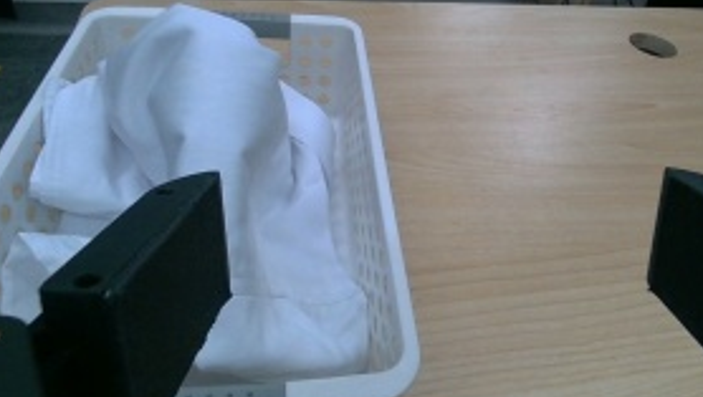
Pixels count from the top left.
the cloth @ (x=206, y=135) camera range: 217 mm.
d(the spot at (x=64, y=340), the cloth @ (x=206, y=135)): 158 mm.
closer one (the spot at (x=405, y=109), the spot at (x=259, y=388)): The spot at (x=259, y=388).
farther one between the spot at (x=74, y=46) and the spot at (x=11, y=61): The spot at (x=11, y=61).
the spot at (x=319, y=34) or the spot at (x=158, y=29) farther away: The spot at (x=319, y=34).
